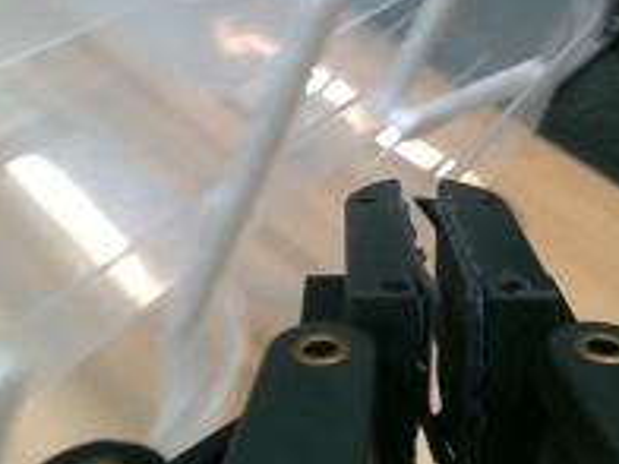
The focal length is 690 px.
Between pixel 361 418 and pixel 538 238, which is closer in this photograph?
pixel 361 418

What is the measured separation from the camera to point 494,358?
0.08 metres

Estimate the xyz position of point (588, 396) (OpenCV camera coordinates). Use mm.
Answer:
(25, 15, 61)

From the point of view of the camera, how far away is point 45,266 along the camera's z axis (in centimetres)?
31.1

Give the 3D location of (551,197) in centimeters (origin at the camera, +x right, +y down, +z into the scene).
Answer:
(13.7, -2.0, 37.8)

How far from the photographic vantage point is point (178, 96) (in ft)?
1.26

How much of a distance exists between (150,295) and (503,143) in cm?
22.4

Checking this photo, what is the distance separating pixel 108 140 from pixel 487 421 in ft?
1.03

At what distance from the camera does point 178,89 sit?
389 mm

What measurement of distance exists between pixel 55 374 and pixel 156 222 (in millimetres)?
86

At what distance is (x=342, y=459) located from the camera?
5.6 centimetres

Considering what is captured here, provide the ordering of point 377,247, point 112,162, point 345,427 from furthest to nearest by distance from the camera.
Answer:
1. point 112,162
2. point 377,247
3. point 345,427

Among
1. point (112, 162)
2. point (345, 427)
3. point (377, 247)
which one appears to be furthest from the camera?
point (112, 162)

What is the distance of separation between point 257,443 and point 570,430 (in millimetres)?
29

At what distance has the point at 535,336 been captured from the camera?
0.07 m

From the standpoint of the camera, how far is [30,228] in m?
0.32

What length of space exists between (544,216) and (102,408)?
241 millimetres

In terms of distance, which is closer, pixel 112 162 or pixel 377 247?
pixel 377 247

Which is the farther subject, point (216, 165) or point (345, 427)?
point (216, 165)

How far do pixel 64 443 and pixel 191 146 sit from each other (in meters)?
0.16

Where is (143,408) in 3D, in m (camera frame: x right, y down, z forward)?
(-0.064, 0.069, 0.279)

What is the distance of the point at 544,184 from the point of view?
1.263 feet

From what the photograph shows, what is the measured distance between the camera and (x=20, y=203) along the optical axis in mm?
330
